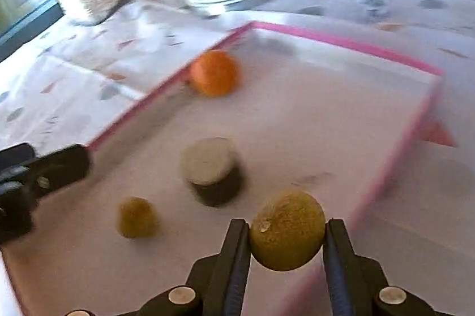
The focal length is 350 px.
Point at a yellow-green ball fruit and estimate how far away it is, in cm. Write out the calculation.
Pixel: (288, 227)
Opposite edges: (258, 261), (317, 202)
Size in the image = √((317 - 258)² + (261 - 202)²) = 83 px
True size ≈ 2.7 cm
Depth = focal length · true size / size in the image = 350 · 2.7 / 83 = 11.4 cm
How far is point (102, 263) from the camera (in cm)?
19.0
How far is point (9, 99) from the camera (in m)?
0.40
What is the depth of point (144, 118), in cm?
26.3
